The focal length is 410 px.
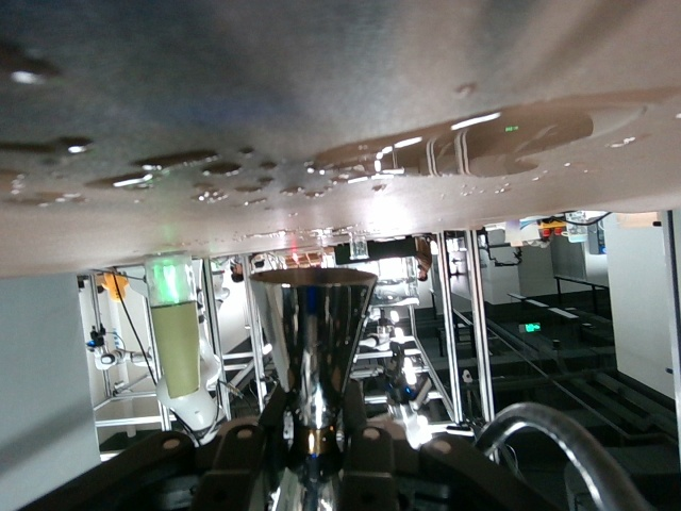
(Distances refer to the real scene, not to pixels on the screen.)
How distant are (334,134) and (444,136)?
0.090 ft

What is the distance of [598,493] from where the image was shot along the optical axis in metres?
0.082

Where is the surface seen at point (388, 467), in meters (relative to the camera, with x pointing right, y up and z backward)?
(0.011, -0.050, -0.098)

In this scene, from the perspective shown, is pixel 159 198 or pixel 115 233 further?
pixel 115 233

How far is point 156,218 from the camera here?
0.180 meters

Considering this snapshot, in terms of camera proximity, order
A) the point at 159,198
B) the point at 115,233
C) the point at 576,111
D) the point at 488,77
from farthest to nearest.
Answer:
1. the point at 115,233
2. the point at 159,198
3. the point at 576,111
4. the point at 488,77

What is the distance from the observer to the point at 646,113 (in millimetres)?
92

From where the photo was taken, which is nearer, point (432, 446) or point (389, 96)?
point (389, 96)

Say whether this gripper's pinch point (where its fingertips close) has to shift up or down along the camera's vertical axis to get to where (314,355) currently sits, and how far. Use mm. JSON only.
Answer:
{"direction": "up", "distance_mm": 34}

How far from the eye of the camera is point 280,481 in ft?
0.427

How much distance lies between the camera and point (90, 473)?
0.324ft

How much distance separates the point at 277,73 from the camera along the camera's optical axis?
0.167 ft

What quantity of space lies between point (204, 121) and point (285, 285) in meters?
0.061

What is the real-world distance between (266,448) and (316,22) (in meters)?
0.108

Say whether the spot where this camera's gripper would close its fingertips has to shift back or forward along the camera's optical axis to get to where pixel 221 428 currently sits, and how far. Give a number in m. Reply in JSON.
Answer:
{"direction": "back", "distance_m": 0.039}

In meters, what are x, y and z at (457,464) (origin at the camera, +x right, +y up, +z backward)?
(0.028, -0.051, -0.102)

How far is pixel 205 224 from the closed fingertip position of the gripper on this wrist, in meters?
0.123

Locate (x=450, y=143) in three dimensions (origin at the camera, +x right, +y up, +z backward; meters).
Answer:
(0.026, 0.028, -0.100)

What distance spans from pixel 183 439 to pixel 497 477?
82 mm

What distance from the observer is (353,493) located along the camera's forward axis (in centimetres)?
8.6

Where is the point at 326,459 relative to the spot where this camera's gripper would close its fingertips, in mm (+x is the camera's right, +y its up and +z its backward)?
(5, 1, 37)

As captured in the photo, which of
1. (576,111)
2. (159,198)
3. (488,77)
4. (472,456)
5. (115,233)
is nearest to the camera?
(488,77)

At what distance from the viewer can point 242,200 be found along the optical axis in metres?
0.153

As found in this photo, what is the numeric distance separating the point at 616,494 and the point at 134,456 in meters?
0.110

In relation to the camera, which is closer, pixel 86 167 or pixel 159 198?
pixel 86 167

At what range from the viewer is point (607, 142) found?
120mm

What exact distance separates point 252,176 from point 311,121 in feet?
0.148
